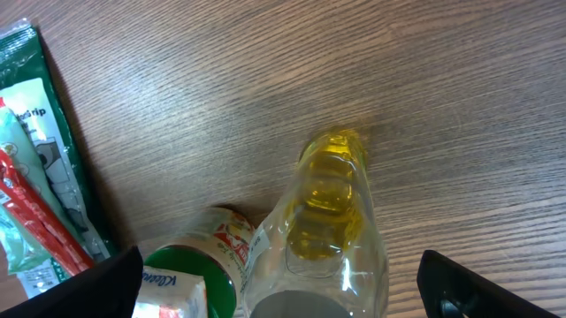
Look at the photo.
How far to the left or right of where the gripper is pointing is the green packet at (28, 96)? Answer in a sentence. With respect to the gripper tips, the lateral displacement of the green packet at (28, 96) is 21 centimeters to the left.
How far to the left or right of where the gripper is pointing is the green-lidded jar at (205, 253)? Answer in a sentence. With respect to the gripper tips, the lateral displacement of the green-lidded jar at (205, 253) is 5 centimeters to the left.
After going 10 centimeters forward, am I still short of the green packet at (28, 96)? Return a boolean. true
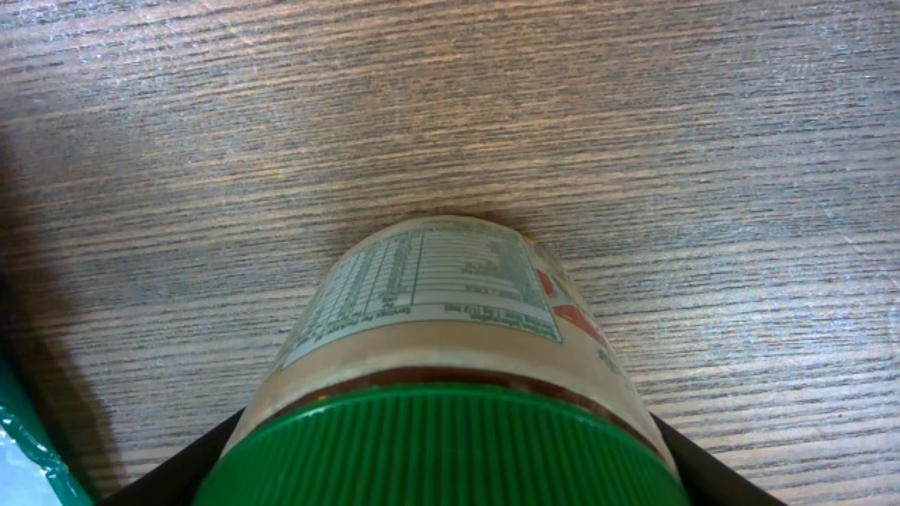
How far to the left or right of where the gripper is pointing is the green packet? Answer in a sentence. With respect to the gripper tips, the lateral displacement of the green packet is 11 centimeters to the left.
